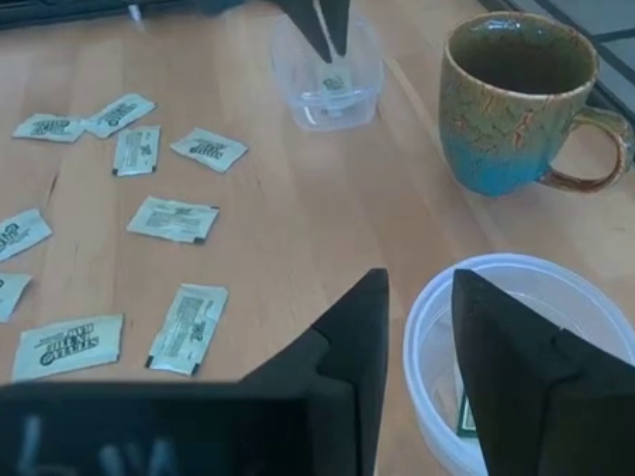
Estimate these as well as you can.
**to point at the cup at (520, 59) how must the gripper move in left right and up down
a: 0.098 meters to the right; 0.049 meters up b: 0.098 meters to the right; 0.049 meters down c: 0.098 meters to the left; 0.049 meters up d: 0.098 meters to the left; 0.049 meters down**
a

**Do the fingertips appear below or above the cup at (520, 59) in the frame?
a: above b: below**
b

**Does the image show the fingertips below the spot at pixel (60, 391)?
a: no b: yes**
a

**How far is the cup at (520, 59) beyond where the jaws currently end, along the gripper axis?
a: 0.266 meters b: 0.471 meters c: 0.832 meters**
a

